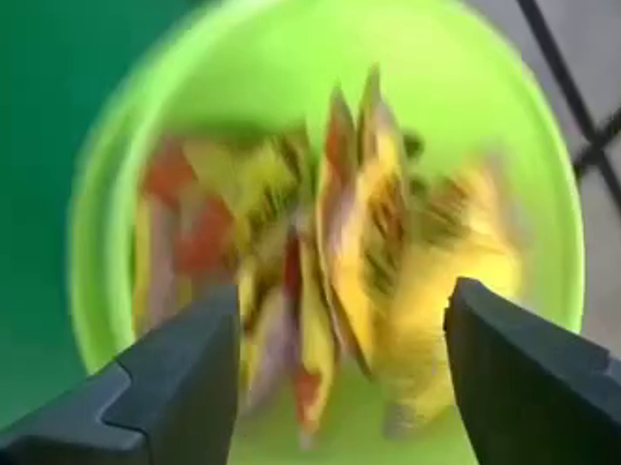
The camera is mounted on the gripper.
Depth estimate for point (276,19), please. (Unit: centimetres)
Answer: About 15.1 centimeters
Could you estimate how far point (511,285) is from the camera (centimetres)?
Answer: About 17.8 centimeters
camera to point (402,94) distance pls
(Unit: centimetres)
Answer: About 18.5 centimeters
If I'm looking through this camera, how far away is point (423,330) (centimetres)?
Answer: About 17.0 centimeters
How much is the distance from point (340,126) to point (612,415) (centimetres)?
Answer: About 11.9 centimeters
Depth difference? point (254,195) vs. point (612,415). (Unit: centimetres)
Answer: About 11.4 centimeters
